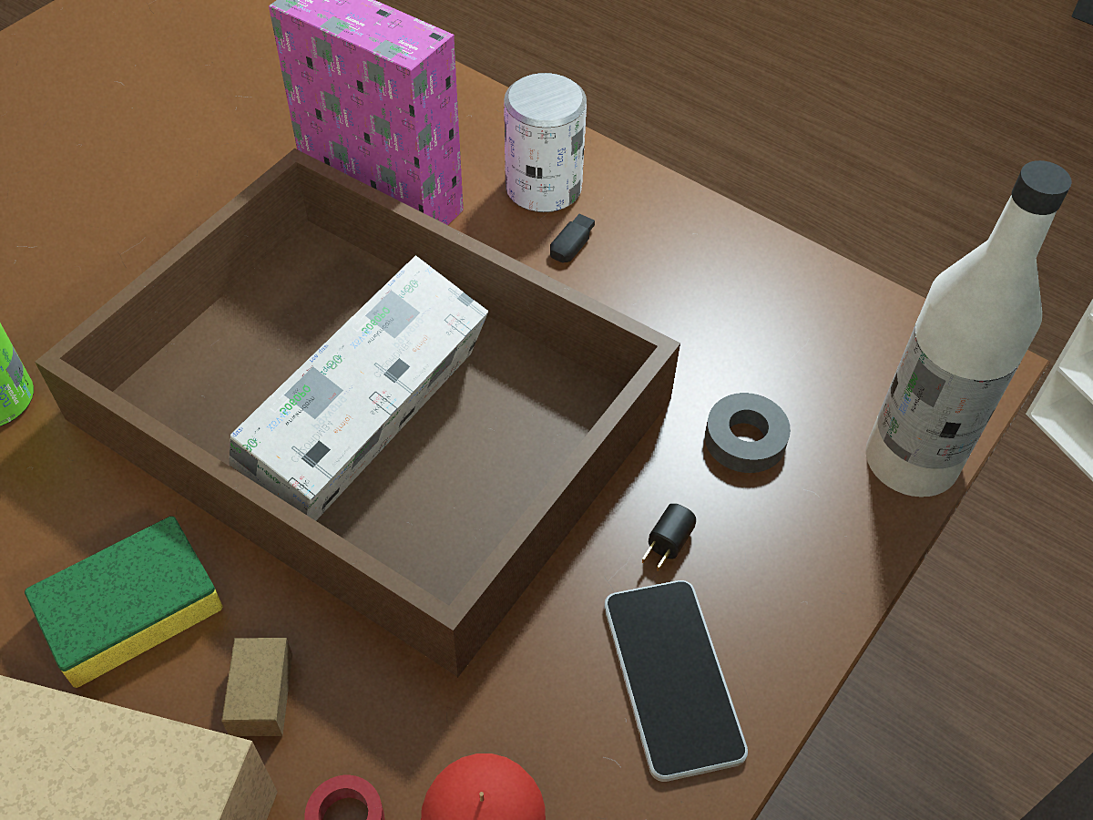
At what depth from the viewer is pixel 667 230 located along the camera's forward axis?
110.0 centimetres

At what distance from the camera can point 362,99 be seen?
3.240 feet

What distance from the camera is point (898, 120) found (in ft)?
8.221

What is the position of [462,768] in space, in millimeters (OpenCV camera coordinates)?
(-52, 222, 724)

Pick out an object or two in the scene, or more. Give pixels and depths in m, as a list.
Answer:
- box (358, 390): 0.881 m
- phone (674, 681): 0.822 m

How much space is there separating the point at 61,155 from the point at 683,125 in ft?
5.190

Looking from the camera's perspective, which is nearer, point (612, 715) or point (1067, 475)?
point (612, 715)

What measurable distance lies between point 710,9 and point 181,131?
185.3 centimetres

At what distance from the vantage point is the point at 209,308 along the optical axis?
1029 millimetres

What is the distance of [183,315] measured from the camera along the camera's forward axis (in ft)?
3.296

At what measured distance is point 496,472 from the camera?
0.931m

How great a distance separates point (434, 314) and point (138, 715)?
375mm

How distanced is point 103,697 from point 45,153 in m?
0.592

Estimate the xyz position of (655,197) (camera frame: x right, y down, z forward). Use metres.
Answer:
(0.105, -0.205, 1.127)

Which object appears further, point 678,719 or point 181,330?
point 181,330

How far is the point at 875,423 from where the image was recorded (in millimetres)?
929

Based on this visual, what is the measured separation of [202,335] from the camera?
1010 mm

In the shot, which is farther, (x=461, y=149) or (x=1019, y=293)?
(x=461, y=149)
